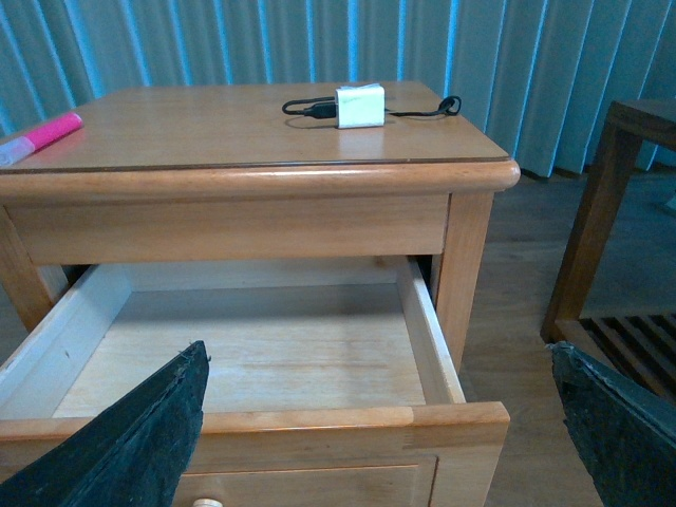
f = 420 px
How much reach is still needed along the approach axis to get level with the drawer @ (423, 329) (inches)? Approximately 8.6 inches.
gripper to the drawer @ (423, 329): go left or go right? It's right for the drawer @ (423, 329).
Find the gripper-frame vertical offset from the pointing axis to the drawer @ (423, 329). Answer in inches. Move 6.8 inches down.
